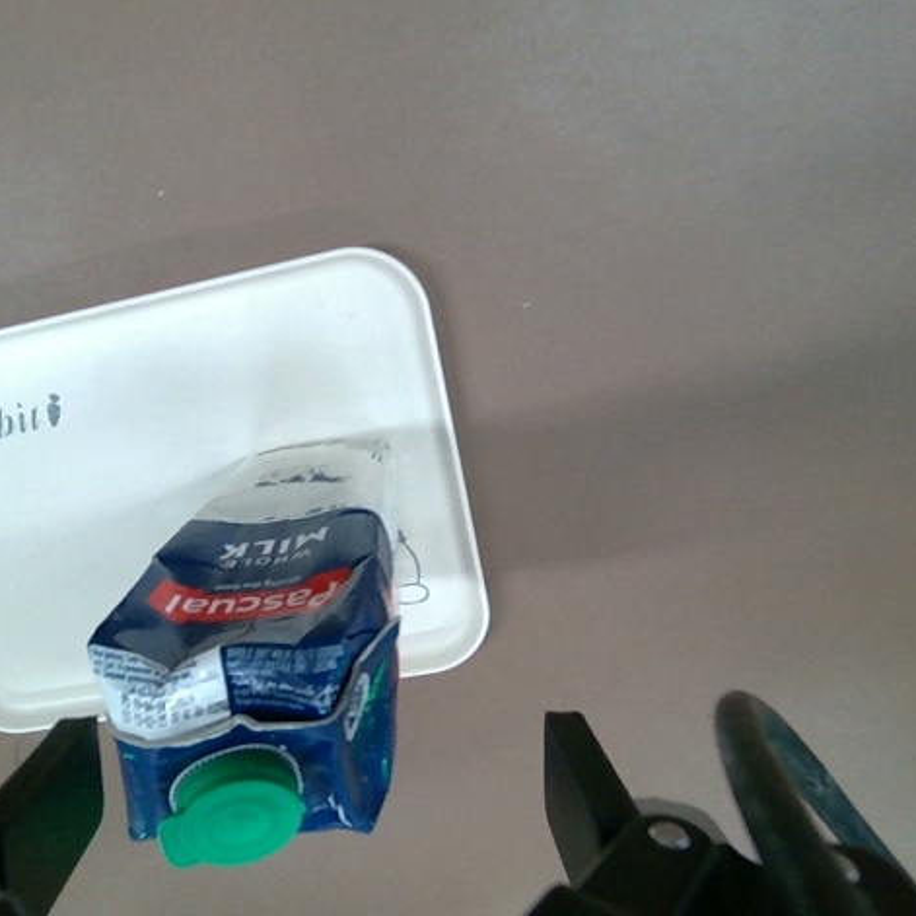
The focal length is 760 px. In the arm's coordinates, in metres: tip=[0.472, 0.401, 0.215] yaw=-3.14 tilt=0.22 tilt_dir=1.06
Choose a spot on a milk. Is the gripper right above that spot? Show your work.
Milk: at (261, 646)
Going straight down, the gripper lands at: (322, 726)
Offset right in the image ≈ -0.015 m
Offset up in the image ≈ 0.013 m
Image right, in the arm's axes = (cos(yaw), sin(yaw)) = (cos(-3.14), sin(-3.14)) = (-1.000, -0.002)
Image up, in the arm's axes = (-sin(yaw), cos(yaw)) = (0.002, -1.000)
Move = offset right × image right + offset up × image up = -0.015 × (-1.000, -0.002) + 0.013 × (0.002, -1.000) = (0.015, -0.013) m
Target = tip + move = (0.472, 0.401) + (0.015, -0.013) = (0.487, 0.388) m
Distance to move = √(0.015² + (-0.013)²) = 0.01985 m
Lined up (within 0.02 m)? 0.01985 < 0.02, so yes
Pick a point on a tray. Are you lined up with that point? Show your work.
Tray: at (39, 547)
Going straight down, the gripper lands at: (322, 726)
Offset right in the image ≈ -0.188 m
Offset up in the image ≈ -0.061 m (measured in the arm's xy plane; from this camera angle, the point appears above the landing spot)
Image right, in the arm's axes = (cos(yaw), sin(yaw)) = (cos(-3.14), sin(-3.14)) = (-1.000, -0.002)
Image up, in the arm's axes = (-sin(yaw), cos(yaw)) = (0.002, -1.000)
Move = offset right × image right + offset up × image up = -0.188 × (-1.000, -0.002) + (-0.061) × (0.002, -1.000) = (0.188, 0.061) m
Target = tip + move = (0.472, 0.401) + (0.188, 0.061) = (0.660, 0.462) m
Distance to move = √(0.188² + 0.061²) = 0.198 m
Lined up (within 0.02 m)? 0.198 ≥ 0.02, so no
